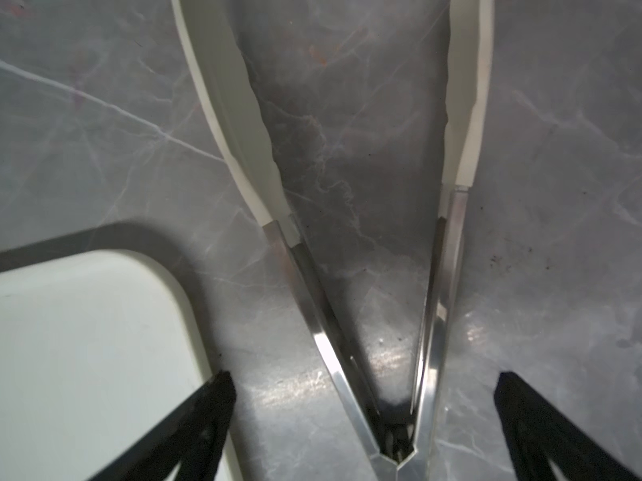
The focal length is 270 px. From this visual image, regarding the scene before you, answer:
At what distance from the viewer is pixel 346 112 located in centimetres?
11.9

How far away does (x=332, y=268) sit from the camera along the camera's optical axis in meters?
0.131

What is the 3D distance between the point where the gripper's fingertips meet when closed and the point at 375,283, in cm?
4.5

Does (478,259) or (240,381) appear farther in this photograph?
(240,381)

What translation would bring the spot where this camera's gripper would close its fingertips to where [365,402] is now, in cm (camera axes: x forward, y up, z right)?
(3.3, -2.4, 0.8)

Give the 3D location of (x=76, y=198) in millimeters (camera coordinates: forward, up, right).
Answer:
(156, 20, -119)

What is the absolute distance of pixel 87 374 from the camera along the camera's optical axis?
165 millimetres

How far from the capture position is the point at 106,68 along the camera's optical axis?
0.142 meters

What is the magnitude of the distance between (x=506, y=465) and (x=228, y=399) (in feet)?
0.282

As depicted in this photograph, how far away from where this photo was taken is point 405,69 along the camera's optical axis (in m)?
0.111

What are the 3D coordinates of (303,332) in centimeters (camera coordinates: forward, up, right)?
(13.9, -4.3, -0.7)

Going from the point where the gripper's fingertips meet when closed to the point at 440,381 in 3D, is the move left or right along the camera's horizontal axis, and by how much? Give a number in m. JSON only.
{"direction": "right", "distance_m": 0.043}

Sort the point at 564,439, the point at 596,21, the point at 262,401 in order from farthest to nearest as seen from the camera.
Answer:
the point at 262,401 → the point at 596,21 → the point at 564,439

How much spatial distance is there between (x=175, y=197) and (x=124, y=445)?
12.9cm

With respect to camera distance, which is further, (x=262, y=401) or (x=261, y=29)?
(x=262, y=401)

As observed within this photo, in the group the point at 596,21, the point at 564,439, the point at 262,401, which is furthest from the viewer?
the point at 262,401

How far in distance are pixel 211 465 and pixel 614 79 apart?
20.0 cm

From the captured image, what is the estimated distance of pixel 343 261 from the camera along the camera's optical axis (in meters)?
0.129

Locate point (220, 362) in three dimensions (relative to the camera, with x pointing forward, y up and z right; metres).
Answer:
(0.151, -0.059, -0.050)

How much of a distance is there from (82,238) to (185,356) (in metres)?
0.077

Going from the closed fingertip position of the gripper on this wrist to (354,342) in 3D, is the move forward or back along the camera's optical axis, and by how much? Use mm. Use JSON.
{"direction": "forward", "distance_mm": 39}

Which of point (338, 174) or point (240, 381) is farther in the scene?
point (240, 381)

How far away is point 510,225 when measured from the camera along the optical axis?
0.358ft

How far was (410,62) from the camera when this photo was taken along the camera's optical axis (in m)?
0.110

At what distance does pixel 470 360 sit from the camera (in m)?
0.122

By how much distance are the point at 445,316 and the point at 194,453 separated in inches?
3.90

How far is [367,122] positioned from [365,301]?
3.07 inches
